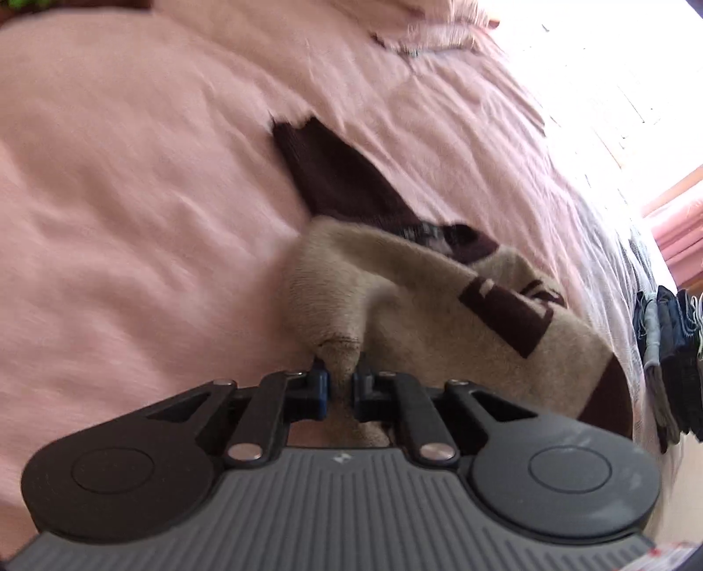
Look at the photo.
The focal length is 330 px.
[request] Am I right that pixel (175,322) is closer to the camera than pixel (181,120), or not? (yes/no)
[reply] Yes.
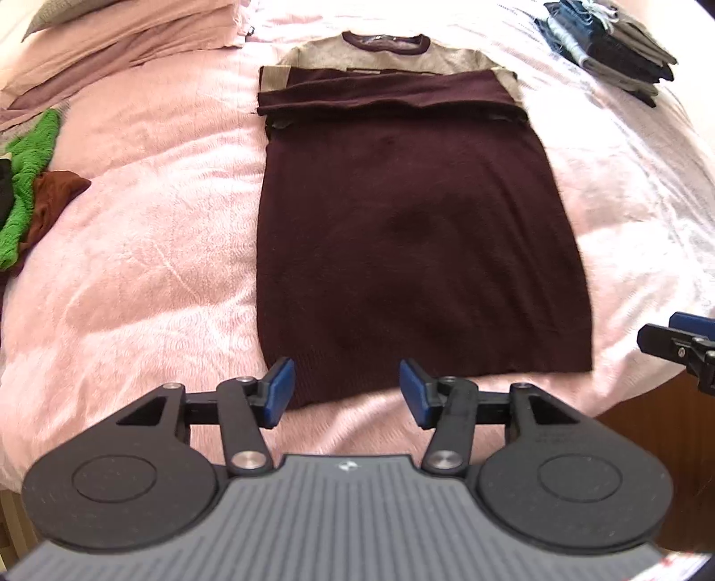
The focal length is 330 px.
[request] Am I right that pixel (437,216) is closer to the camera than pixel (260,18), or not? (yes/no)
[reply] Yes.
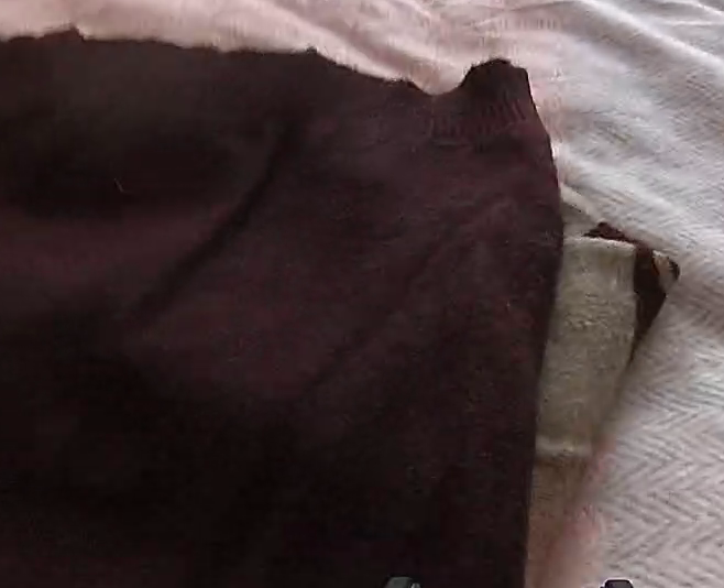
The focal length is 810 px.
[request] Am I right that pixel (140,433) is closer to the camera than pixel (282,43), or not? (yes/no)
[reply] Yes.
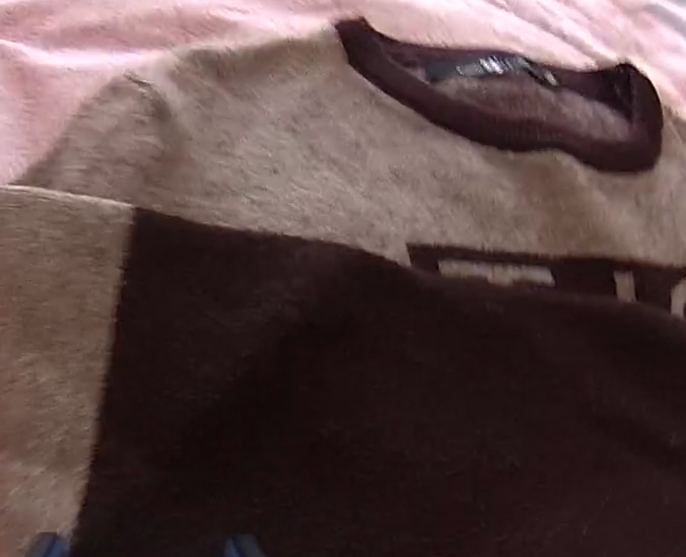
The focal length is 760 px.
[request] Am I right that pixel (231,102) is closer to the camera than pixel (543,28), or not? (yes/no)
[reply] Yes.
